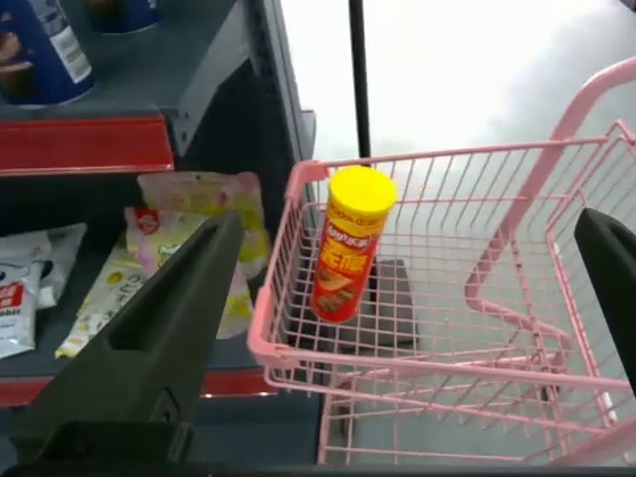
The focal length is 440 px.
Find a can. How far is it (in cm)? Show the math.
Position in the image: (347, 245)
Endpoints: (321, 239), (377, 248)
Span in pixels = √((377 - 321)² + (248 - 239)²) = 57 px
Actual span ≈ 6.1 cm
Distance = focal length · actual span / span in pixels = 440 · 6.1 / 57 = 47.1 cm
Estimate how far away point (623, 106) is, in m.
2.019
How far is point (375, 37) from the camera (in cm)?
246.2
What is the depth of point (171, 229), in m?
0.584
